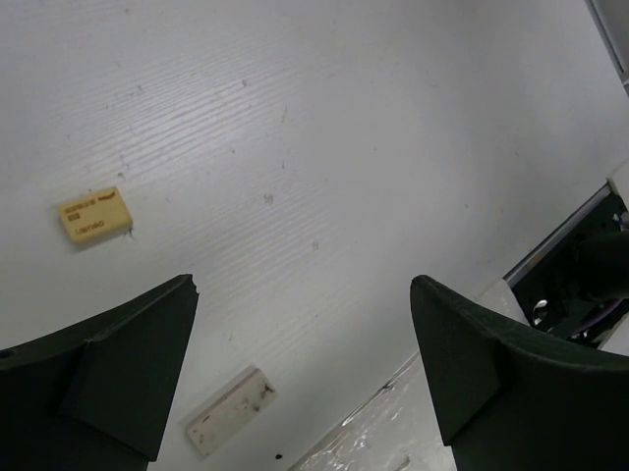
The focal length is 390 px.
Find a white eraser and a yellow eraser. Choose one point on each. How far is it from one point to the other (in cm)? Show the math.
White eraser: at (229, 410), depth: about 23.4 cm
Yellow eraser: at (94, 216), depth: about 21.0 cm
Gap across the image: about 13.6 cm
Depth gap = 23.4 - 21.0 = 2.4 cm
Distance = sqrt(gap across the image^2 + depth gap^2) = sqrt(13.6^2 + 2.4^2) = 13.8 cm
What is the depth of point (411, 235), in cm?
31.0
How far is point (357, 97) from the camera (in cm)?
30.3
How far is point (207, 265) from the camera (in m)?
0.24
